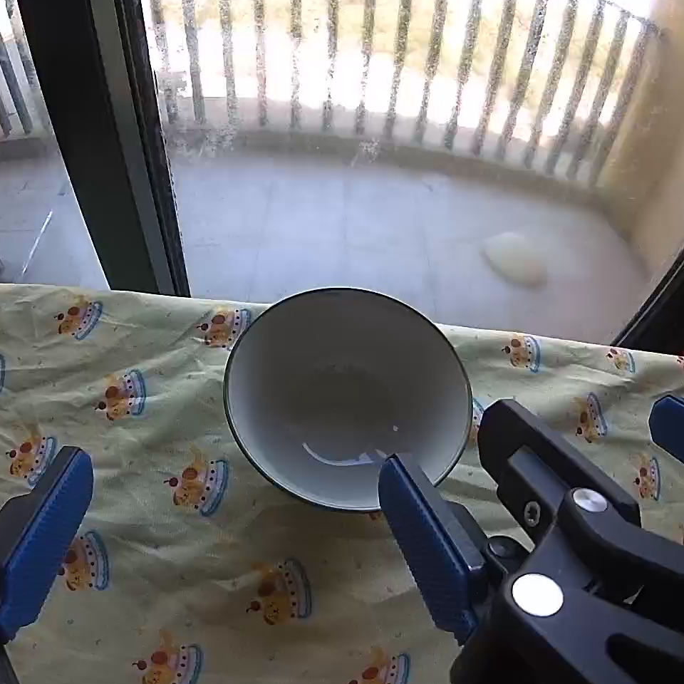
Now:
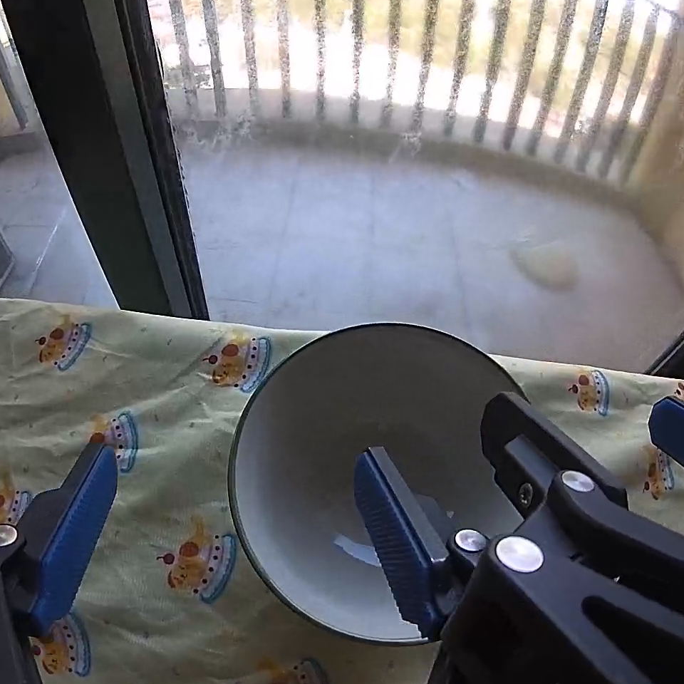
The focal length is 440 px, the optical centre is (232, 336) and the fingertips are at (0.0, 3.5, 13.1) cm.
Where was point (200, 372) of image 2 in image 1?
[195, 337]
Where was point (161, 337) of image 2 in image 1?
[162, 311]
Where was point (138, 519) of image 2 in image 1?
[148, 450]
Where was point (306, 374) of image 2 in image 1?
[277, 326]
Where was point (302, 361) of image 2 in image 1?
[272, 319]
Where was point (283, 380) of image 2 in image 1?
[258, 336]
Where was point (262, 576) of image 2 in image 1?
[264, 481]
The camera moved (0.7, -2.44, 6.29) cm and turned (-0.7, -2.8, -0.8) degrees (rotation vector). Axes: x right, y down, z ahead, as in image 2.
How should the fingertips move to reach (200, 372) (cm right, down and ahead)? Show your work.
Match in image 1: (195, 337)
Lens distortion: small
Without the rotation = (195, 337) rotated by (0.7, 2.8, 0.8) degrees = (217, 331)
Shift in y = 331 - 372 = -41 px
Pixels from centre = 331 - 336 = -5 px
Depth = (focal length × move down - pixels from centre × move ahead) / shift = (440 × (-2.44) - (-5) × 6.29) / (-41) = (-1073.6 - (-31.45)) / (-41) = -1042.15 / (-41) = 25.4 cm
Right of the camera = (x - centre x) × depth / focal length = (200 - 232) × 25.4 / 440 = -1.8 cm
Down from the camera = (y - centre y) × depth / focal length = (372 - 336) × 25.4 / 440 = 2.1 cm
Offset = (right, down, depth) - fingertips = (-1.8, 2.1, 25.4) - (0.0, 3.5, 13.1) = (-1.8, -1.4, 12.3) cm
Between the fingers? no
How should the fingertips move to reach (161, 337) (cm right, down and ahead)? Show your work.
Match in image 1: (162, 311)
Lens distortion: small
Without the rotation = (162, 311) rotated by (0.7, 2.8, 0.8) degrees = (184, 305)
Shift in y = 305 - 337 = -32 px
Pixels from centre = 305 - 336 = -31 px
Depth = (focal length × move down - pixels from centre × move ahead) / shift = (440 × (-2.44) - (-31) × 6.29) / (-32) = (-1073.6 - (-194.99)) / (-32) = -878.61 / (-32) = 27.5 cm
Right of the camera = (x - centre x) × depth / focal length = (161 - 232) × 27.5 / 440 = -4.4 cm
Down from the camera = (y - centre y) × depth / focal length = (337 - 336) × 27.5 / 440 = 0.1 cm
Offset = (right, down, depth) - fingertips = (-4.4, 0.1, 27.5) - (0.0, 3.5, 13.1) = (-4.4, -3.4, 14.4) cm
Between the fingers? no
